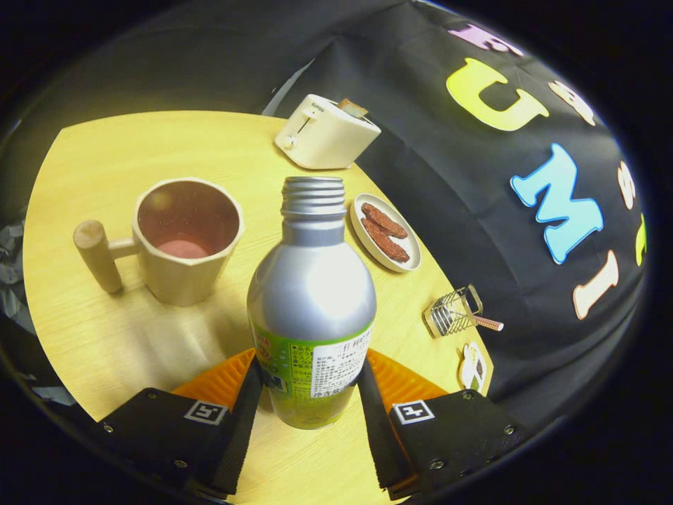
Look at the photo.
direct distance the patterned coaster at (x=473, y=366)–the beige cup at (x=186, y=242) ... 61.0 cm
the surface at (x=122, y=242) depth estimate ... 12.0 cm
the small plate at (x=410, y=261) compared to the beige cup at (x=186, y=242), nearer ... The beige cup
